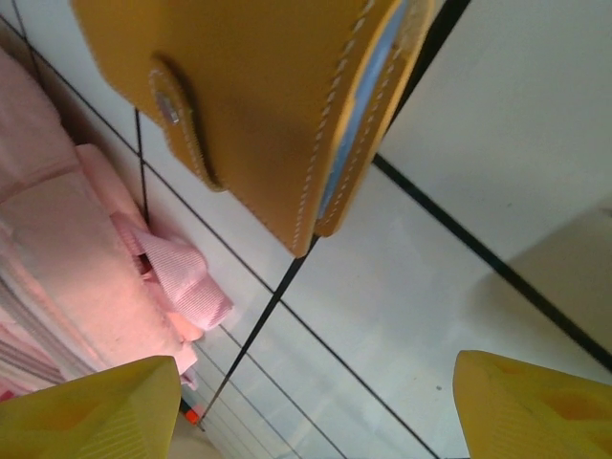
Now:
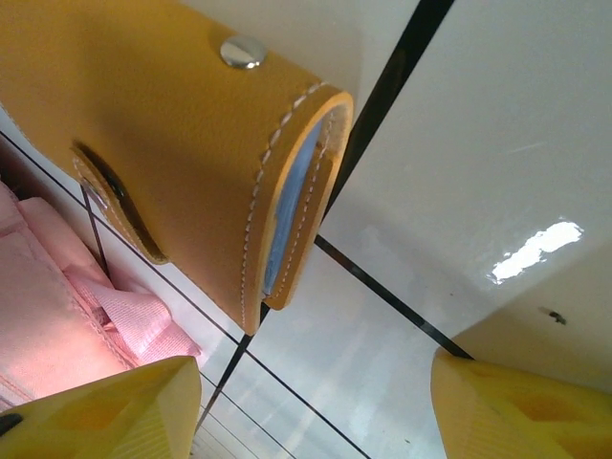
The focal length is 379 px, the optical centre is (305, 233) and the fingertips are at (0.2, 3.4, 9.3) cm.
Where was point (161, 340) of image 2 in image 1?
[195, 291]
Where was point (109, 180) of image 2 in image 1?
[184, 88]
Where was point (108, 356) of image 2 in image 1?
[146, 301]
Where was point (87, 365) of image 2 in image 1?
[127, 305]
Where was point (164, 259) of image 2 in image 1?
[220, 186]
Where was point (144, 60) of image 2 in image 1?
out of view
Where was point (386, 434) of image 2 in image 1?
[417, 381]
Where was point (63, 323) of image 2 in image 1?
[110, 261]
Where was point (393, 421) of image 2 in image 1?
[427, 365]
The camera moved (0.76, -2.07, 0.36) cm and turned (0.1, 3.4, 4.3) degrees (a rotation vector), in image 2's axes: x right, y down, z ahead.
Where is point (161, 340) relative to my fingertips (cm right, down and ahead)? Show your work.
Match in image 1: (195, 291)
Lens distortion: small
Without the rotation = (195, 291) rotated by (-0.1, -3.4, -4.3) degrees = (175, 302)
Parallax in y = 302 − 340 = -38 px
Pixels from centre = 302 − 233 = 69 px
Depth = (focal length × move down − pixels from centre × move ahead) ÷ parallax = (379 × (-2.07) − 69 × 0.36) ÷ (-38) = (-784.53 − 24.84) ÷ (-38) = -809.37 ÷ (-38) = 21.3 cm
Right of the camera = (x − centre x) × depth ÷ focal length = (161 − 305) × 21.3 ÷ 379 = -8.1 cm
Down from the camera = (y − centre y) × depth ÷ focal length = (340 − 233) × 21.3 ÷ 379 = 6.0 cm
From the fingertips = (right, down, depth) − fingertips = (-8.1, 6.0, 21.3) − (0.2, 3.4, 9.3) = (-8.3, 2.6, 12.0) cm
Would closing now pinch that exact spot? no
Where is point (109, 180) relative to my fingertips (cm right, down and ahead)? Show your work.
Match in image 1: (184, 88)
Lens distortion: small
Without the rotation = (184, 88) rotated by (-0.1, -3.4, -4.3) degrees = (148, 96)
Parallax in y = 96 − 180 = -84 px
Pixels from centre = 96 − 233 = -137 px
Depth = (focal length × move down − pixels from centre × move ahead) ÷ parallax = (379 × (-2.07) − (-137) × 0.36) ÷ (-84) = (-784.53 − (-49.32)) ÷ (-84) = -735.21 ÷ (-84) = 8.8 cm
Right of the camera = (x − centre x) × depth ÷ focal length = (109 − 305) × 8.8 ÷ 379 = -4.6 cm
Down from the camera = (y − centre y) × depth ÷ focal length = (180 − 233) × 8.8 ÷ 379 = -1.2 cm
From the fingertips = (right, down, depth) − fingertips = (-4.6, -1.2, 8.8) − (0.2, 3.4, 9.3) = (-4.8, -4.6, -0.5) cm
Would closing now pinch that exact spot? no
